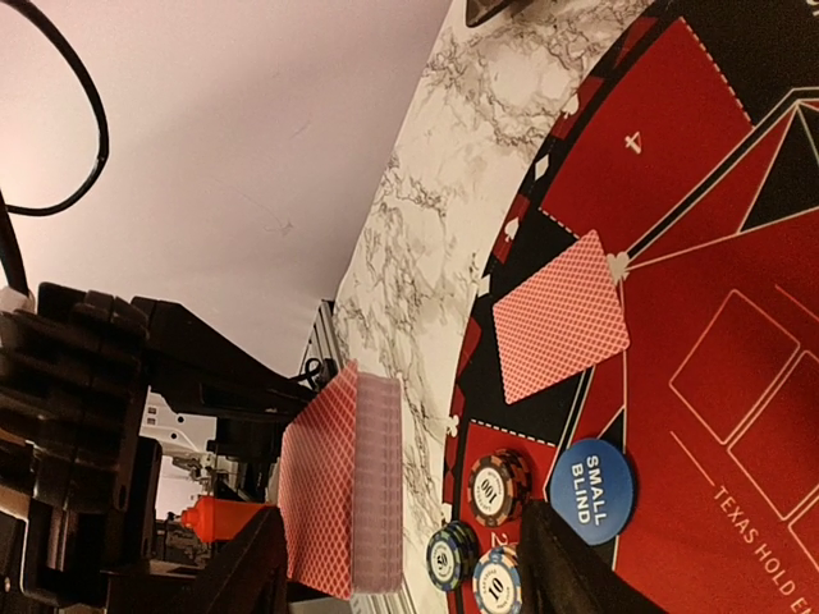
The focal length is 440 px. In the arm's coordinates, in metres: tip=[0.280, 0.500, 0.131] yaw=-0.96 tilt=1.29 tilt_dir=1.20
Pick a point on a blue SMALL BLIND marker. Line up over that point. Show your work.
Blue SMALL BLIND marker: at (593, 479)
Spot straight below the gripper: (664, 493)
Offset right in the image ≈ -0.033 m
Offset up in the image ≈ 0.012 m
Image right, in the arm's axes = (cos(yaw), sin(yaw)) = (cos(-0.96), sin(-0.96)) = (0.574, -0.819)
Image up, in the arm's axes = (-sin(yaw), cos(yaw)) = (0.819, 0.574)
Move = offset right × image right + offset up × image up = -0.033 × (0.574, -0.819) + 0.012 × (0.819, 0.574) = (-0.009, 0.034) m
Target = tip + move = (0.280, 0.500) + (-0.009, 0.034) = (0.271, 0.534) m
Distance to move = √((-0.009)² + 0.034²) = 0.035 m
Lined up before the move (within 0.02 m)? 0.035 ≥ 0.02, so no
